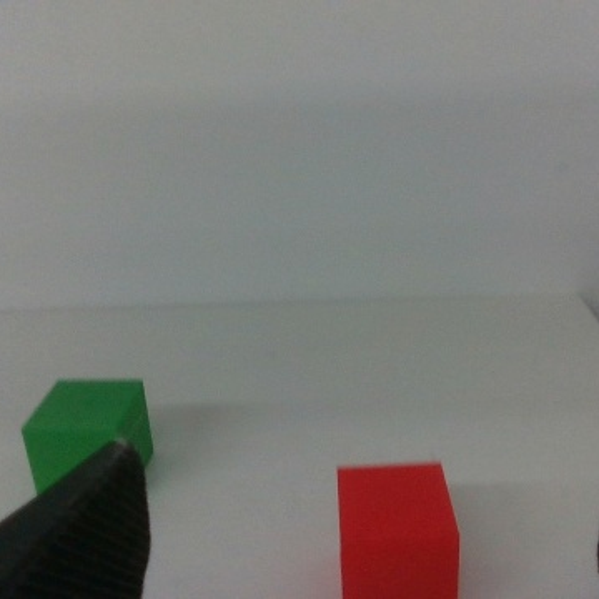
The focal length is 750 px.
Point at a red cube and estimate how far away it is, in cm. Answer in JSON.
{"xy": [396, 524], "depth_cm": 31.6}
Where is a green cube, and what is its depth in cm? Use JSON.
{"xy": [89, 431], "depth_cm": 38.9}
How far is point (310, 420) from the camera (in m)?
0.482
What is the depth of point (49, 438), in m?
0.392
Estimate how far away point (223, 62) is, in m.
0.567
